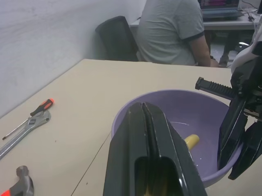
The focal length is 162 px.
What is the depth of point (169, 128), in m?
0.070
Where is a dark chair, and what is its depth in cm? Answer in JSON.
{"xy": [116, 38], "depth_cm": 92.1}
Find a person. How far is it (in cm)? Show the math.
Position in the image: (172, 30)
Endpoints: (137, 33), (204, 33)
Size in pixels = 204 - 137 = 67 px
True size ≈ 36.1 cm
Distance from the camera = focal length · true size / size in pixels = 162 · 36.1 / 67 = 87.3 cm
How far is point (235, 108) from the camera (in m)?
0.145
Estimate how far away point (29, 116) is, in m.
0.491
